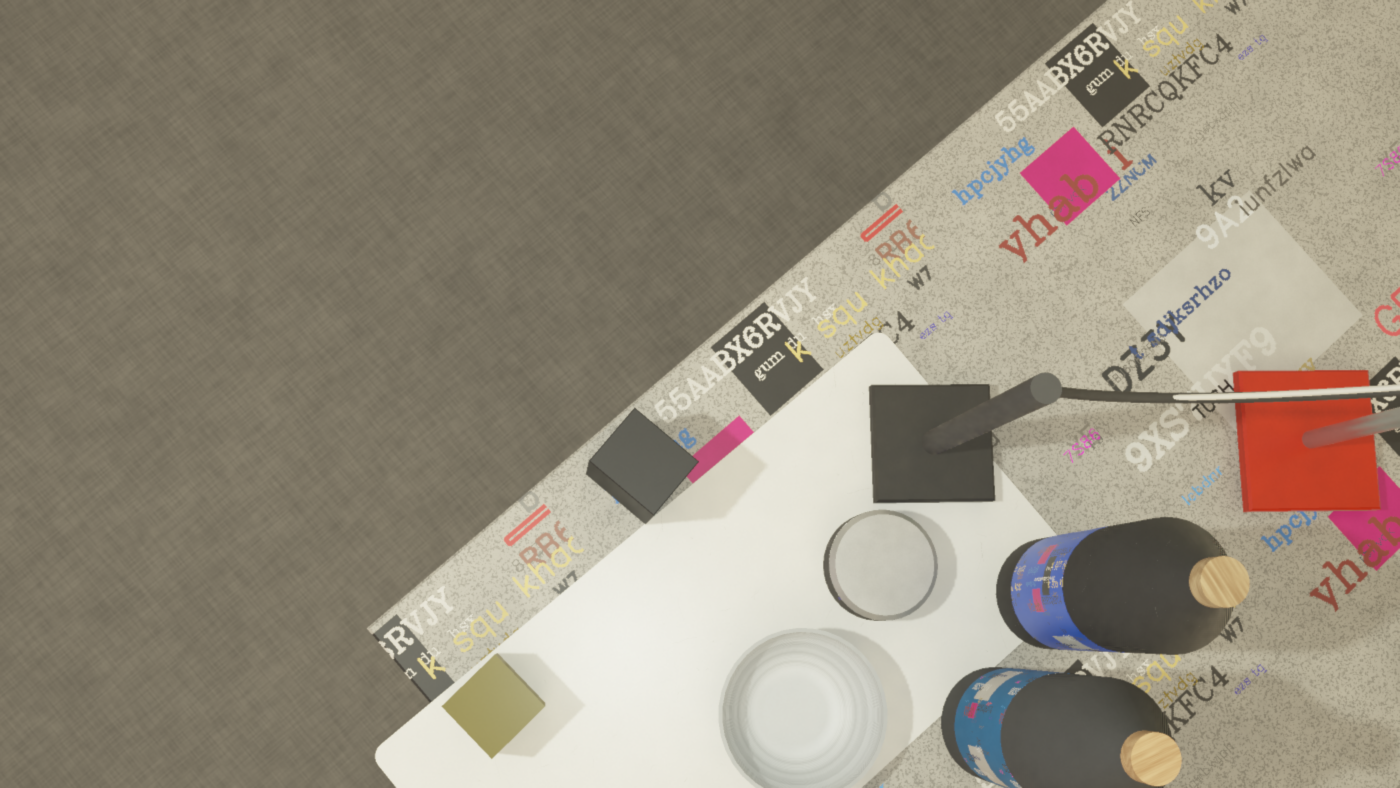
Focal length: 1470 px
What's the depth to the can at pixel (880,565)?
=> 112.6 cm
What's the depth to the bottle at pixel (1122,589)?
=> 92.6 cm
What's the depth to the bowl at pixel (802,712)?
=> 113.4 cm
